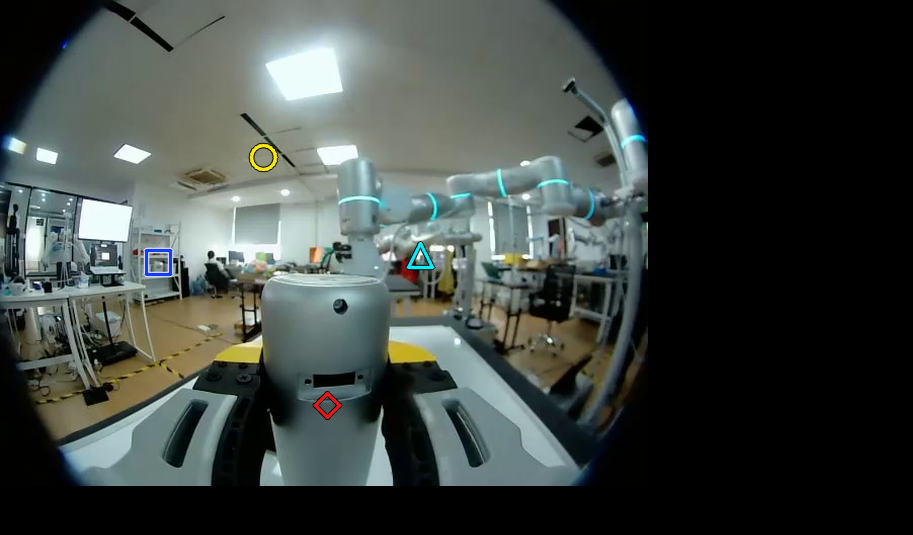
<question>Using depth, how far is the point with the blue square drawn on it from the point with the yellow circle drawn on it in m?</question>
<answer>3.05</answer>
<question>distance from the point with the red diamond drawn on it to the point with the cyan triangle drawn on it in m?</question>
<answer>4.76</answer>
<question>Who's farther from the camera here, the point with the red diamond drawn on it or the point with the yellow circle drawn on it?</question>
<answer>point with the yellow circle drawn on it</answer>
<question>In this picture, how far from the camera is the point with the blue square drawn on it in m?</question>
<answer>3.42</answer>
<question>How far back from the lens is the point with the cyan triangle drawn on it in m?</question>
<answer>4.38</answer>
